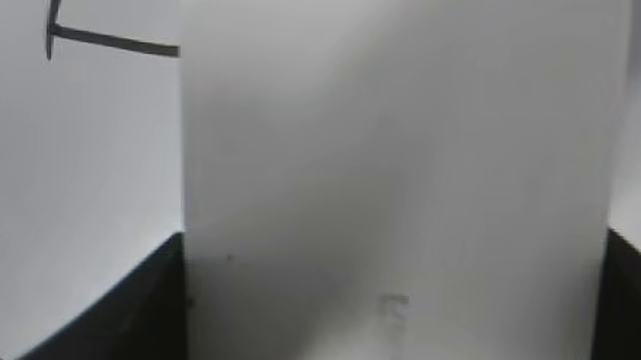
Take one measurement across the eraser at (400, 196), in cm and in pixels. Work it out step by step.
True span ≈ 6.1 cm
Edges: (184, 196), (608, 196)
Apparent span = 608 - 184 = 424 px
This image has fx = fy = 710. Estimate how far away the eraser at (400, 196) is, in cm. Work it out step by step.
Depth = focal length · true span / apparent span = 710 · 6.1 / 424 = 10.2 cm
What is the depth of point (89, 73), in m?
0.21
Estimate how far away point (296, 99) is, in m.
0.10
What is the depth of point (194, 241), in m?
0.10
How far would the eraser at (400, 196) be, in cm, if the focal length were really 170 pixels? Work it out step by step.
Depth = focal length · true span / apparent span = 170 · 6.1 / 424 = 2.4 cm
